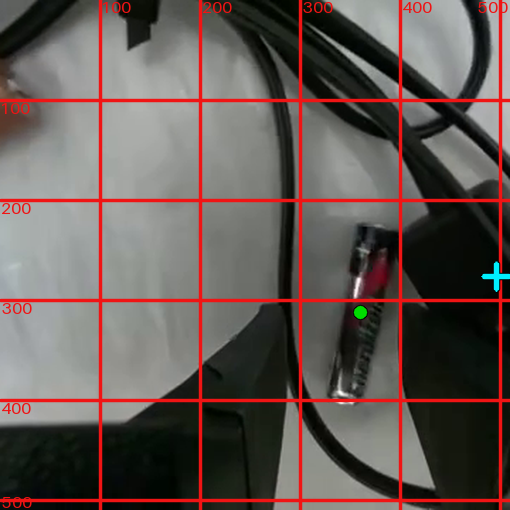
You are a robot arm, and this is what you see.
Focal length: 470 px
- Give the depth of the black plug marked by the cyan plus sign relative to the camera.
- 10.1 cm
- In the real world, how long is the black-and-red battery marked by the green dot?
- 4.8 cm
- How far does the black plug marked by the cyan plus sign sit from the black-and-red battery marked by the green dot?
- 3.4 cm
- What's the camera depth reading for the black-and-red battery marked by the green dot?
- 11.8 cm
